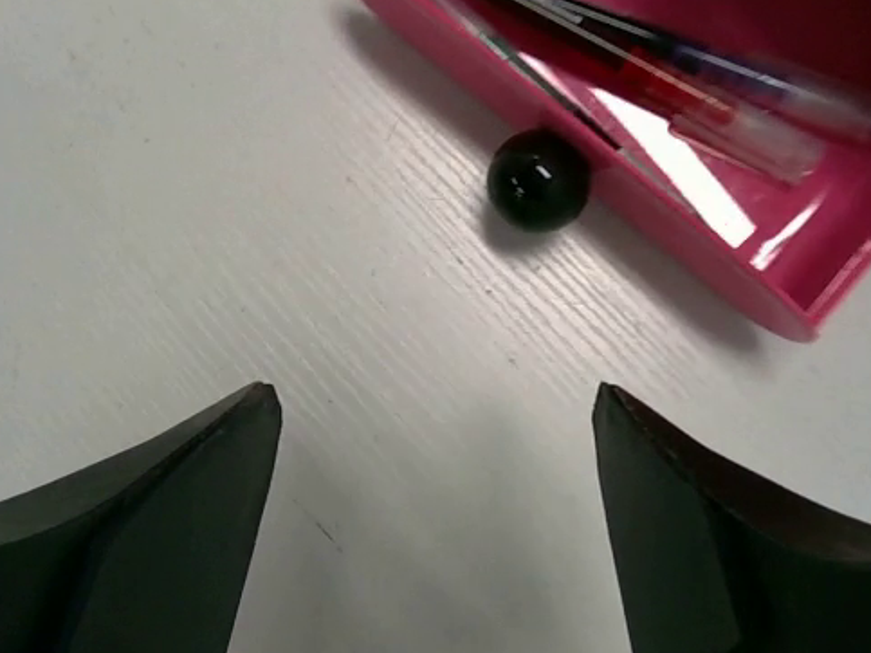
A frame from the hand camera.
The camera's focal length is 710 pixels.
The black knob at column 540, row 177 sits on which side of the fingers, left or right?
Right.
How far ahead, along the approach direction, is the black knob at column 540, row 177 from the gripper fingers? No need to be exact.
0.08 meters.
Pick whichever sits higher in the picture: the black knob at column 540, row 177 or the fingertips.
The black knob at column 540, row 177.
